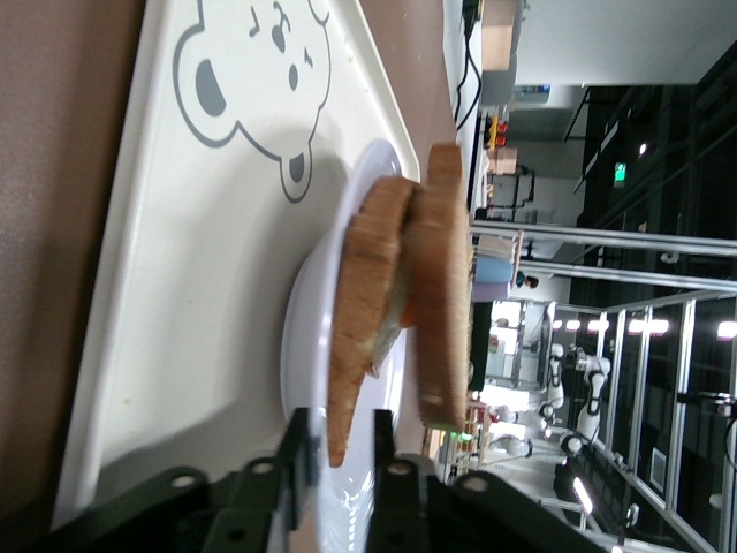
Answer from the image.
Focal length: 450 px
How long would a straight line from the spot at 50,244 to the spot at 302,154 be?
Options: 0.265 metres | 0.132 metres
0.132 metres
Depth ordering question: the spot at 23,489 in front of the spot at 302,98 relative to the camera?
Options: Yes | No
Yes
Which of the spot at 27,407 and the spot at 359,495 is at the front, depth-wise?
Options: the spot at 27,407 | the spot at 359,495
the spot at 27,407
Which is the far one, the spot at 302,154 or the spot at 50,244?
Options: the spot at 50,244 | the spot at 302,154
the spot at 302,154
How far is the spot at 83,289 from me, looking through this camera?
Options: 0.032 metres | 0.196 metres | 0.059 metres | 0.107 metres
0.107 metres
